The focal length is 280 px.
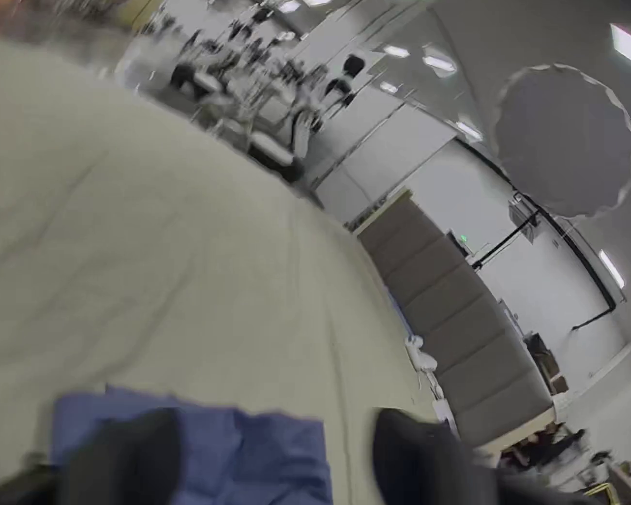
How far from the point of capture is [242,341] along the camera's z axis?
1.058ft

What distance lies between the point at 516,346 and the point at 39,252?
119.0 cm

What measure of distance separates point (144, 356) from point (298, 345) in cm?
24.8

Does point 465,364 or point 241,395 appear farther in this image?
point 465,364

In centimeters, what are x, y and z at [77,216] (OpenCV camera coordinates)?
(-27.1, -5.3, 23.7)

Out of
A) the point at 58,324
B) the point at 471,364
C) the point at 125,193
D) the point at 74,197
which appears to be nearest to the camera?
the point at 58,324

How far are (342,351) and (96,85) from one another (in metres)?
0.894

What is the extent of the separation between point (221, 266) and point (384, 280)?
973mm

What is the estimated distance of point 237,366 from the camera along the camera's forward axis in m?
0.287

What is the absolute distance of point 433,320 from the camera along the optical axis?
101.4 cm

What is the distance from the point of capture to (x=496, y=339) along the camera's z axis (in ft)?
2.716

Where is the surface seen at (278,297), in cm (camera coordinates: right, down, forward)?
(-6.2, 7.6, 45.8)

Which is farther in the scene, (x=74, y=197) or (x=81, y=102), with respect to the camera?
(x=81, y=102)

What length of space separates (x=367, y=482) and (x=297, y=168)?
2555mm

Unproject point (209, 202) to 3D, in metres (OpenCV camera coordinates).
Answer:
(-0.201, -0.101, 0.500)

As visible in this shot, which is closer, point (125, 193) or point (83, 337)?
point (83, 337)

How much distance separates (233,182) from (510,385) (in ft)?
3.548

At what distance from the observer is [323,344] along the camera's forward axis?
1.543 feet

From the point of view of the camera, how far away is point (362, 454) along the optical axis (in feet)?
1.123

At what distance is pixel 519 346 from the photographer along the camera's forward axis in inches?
30.21

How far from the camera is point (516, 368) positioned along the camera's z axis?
74.0 cm

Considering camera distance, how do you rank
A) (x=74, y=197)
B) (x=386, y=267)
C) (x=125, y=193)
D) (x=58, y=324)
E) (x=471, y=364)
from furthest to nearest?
1. (x=386, y=267)
2. (x=471, y=364)
3. (x=125, y=193)
4. (x=74, y=197)
5. (x=58, y=324)

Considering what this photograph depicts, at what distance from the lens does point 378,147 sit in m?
3.349
